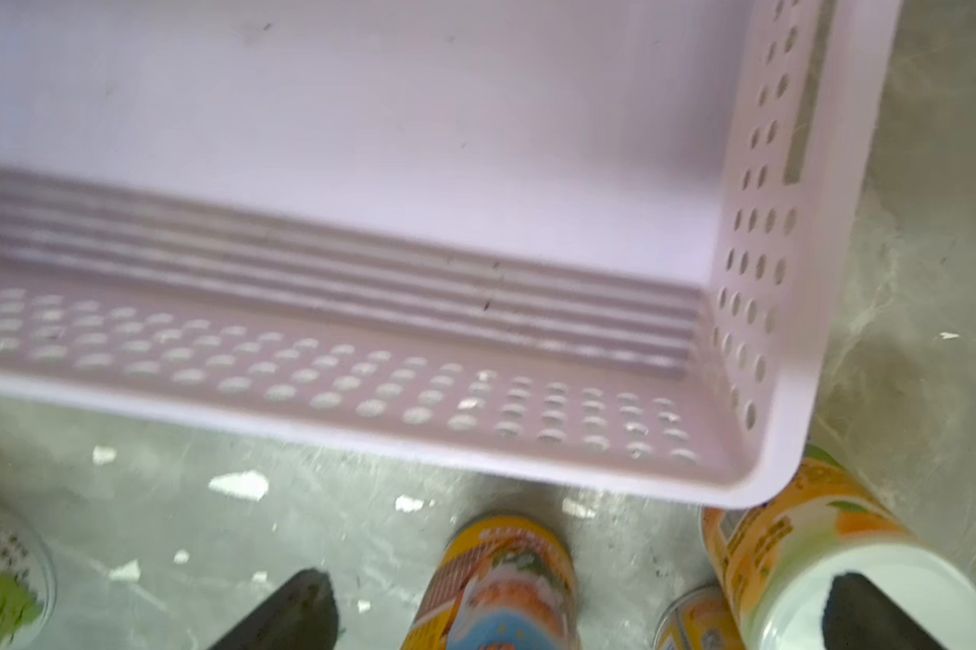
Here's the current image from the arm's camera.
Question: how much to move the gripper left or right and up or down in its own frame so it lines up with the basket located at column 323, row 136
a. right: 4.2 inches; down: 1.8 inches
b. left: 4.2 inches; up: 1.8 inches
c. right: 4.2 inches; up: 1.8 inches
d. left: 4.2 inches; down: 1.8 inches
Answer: b. left: 4.2 inches; up: 1.8 inches

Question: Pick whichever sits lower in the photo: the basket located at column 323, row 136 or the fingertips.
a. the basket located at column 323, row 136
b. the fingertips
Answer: b. the fingertips

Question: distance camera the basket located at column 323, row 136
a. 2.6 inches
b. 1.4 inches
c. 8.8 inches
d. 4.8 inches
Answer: c. 8.8 inches

